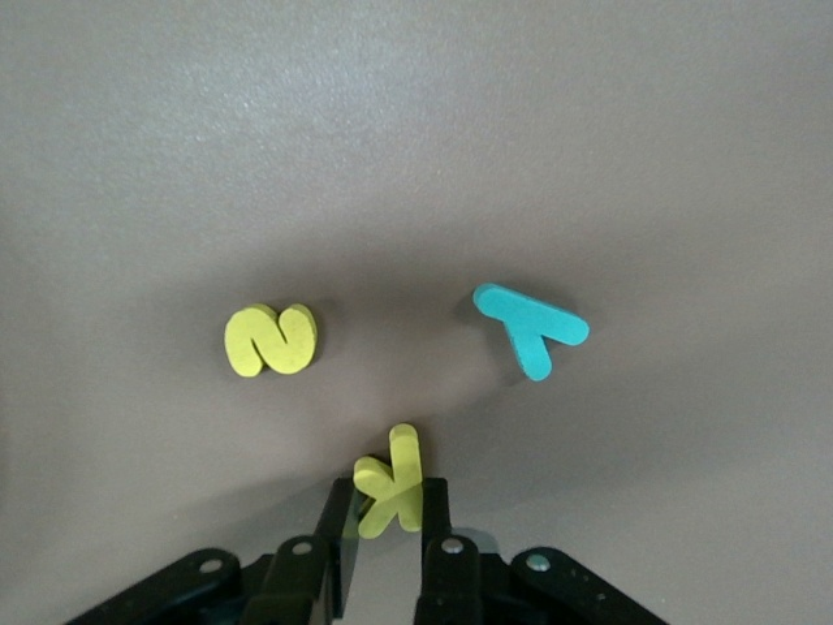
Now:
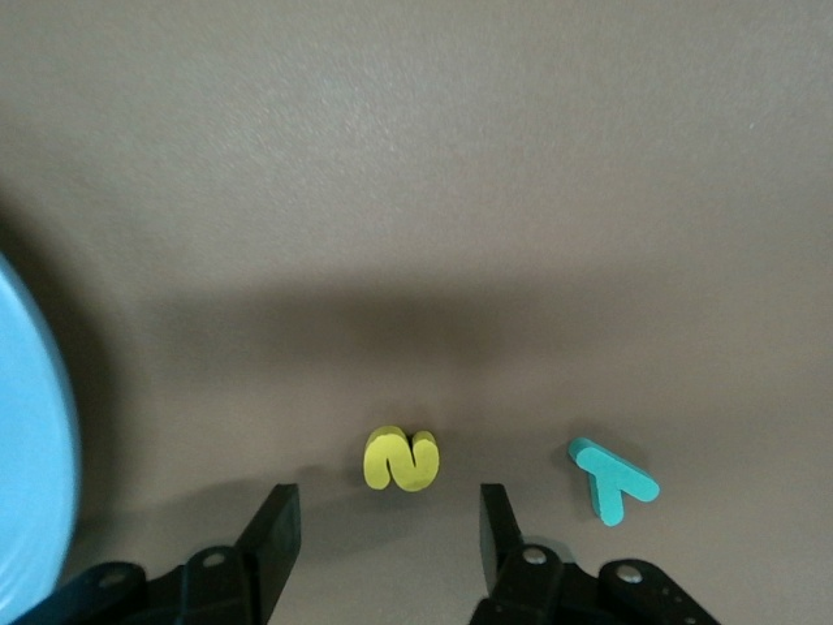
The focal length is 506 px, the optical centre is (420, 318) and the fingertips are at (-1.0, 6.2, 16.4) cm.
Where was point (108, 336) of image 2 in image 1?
out of view
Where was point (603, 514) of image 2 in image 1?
[527, 368]
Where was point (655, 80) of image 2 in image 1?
out of view
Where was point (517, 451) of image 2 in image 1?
[411, 310]
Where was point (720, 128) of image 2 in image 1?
out of view
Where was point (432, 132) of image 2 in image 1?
out of view
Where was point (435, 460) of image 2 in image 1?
[308, 331]
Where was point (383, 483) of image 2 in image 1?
[255, 369]
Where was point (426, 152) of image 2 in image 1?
out of view
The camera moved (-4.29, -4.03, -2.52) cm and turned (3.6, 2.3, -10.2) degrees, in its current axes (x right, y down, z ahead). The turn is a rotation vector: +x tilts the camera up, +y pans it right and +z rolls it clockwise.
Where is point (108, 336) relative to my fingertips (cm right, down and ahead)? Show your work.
In image 1: out of view, so can't triangulate
Estimated depth ≈ 15.4 cm
Right of the camera = (x − centre x) × depth / focal length = (108 − 420) × 15.4 / 506 = -9.5 cm
Down from the camera = (y − centre y) × depth / focal length = (336 − 318) × 15.4 / 506 = 0.5 cm
From the fingertips = (right, down, depth) − fingertips = (-9.5, 0.5, 15.4) − (-1.0, 6.2, 16.4) = (-8.5, -5.7, -1.0) cm
Between the fingers? no
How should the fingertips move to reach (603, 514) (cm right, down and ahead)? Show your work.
In image 1: (527, 368)
Lens distortion: small
Without the rotation = (527, 368) rotated by (-3.6, -2.3, 10.2) degrees = (494, 416)
Shift in x = 494 − 603 = -109 px
Pixels from centre = 494 − 420 = 74 px
Depth = (focal length × move right − pixels from centre × move ahead) / shift = (506 × (-4.29) − 74 × (-2.52)) / (-109) = (-2170.74 − (-186.48)) / (-109) = -1984.26 / (-109) = 18.2 cm
Right of the camera = (x − centre x) × depth / focal length = (603 − 420) × 18.2 / 506 = 6.6 cm
Down from the camera = (y − centre y) × depth / focal length = (514 − 318) × 18.2 / 506 = 7.0 cm
From the fingertips = (right, down, depth) − fingertips = (6.6, 7.0, 18.2) − (-1.0, 6.2, 16.4) = (7.6, 0.8, 1.8) cm
Between the fingers? no
